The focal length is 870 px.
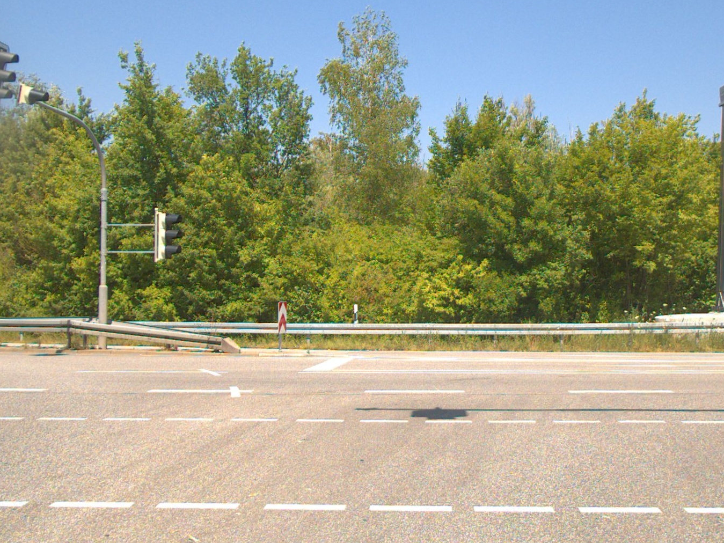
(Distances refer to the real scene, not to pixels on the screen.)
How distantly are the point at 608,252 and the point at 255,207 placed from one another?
12.5 metres

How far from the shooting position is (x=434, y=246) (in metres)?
31.4

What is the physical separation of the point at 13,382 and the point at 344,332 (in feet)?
45.5

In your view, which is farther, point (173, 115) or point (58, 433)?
point (173, 115)

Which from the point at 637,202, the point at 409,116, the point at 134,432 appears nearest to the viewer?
the point at 134,432

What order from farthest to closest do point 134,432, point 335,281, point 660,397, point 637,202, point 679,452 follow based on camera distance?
point 335,281
point 637,202
point 660,397
point 134,432
point 679,452

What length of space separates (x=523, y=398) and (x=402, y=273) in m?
19.4

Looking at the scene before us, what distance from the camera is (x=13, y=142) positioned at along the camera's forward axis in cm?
4343

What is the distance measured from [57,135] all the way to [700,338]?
26.6m

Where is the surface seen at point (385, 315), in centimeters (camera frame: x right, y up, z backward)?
(82, -141, -2943)

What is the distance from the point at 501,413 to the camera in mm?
9831

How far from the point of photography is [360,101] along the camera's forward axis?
38.9 meters

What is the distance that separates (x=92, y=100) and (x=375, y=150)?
44.9ft

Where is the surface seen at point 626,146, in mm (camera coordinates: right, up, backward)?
(9135, 4105, -29339)

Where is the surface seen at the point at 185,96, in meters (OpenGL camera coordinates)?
(-7.60, 7.23, -38.13)

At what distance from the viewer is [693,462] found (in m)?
6.85

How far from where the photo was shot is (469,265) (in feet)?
90.8

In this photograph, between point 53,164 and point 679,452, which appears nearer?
point 679,452

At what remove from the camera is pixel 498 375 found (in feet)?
48.2

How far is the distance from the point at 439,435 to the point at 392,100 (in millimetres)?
32888

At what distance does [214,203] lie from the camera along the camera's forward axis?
99.1 ft

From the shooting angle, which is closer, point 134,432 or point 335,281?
point 134,432

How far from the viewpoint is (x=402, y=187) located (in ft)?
133
